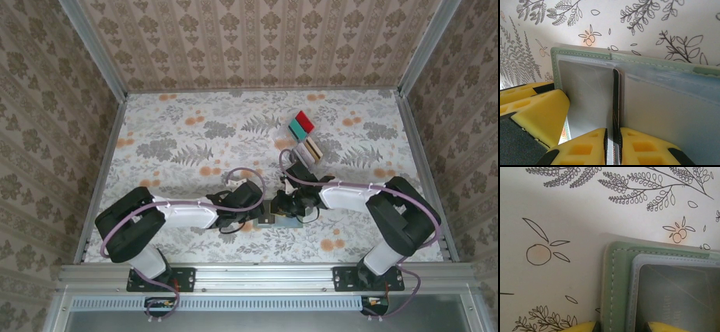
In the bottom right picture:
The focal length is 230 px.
Seen from the camera, the card holder at pixel [616, 277] lies at a depth of 9.5 centimetres.
The surface at [528, 218] is at a depth of 8.2 centimetres.
From the viewpoint of this photo, the surface at [664, 271] is 10.3 centimetres away.
The real-world distance between the surface at [581, 246] and the card holder at pixel [616, 277] is approximately 1.9 centimetres.
Looking through the camera, the surface at [628, 330] is about 9.7 centimetres away.
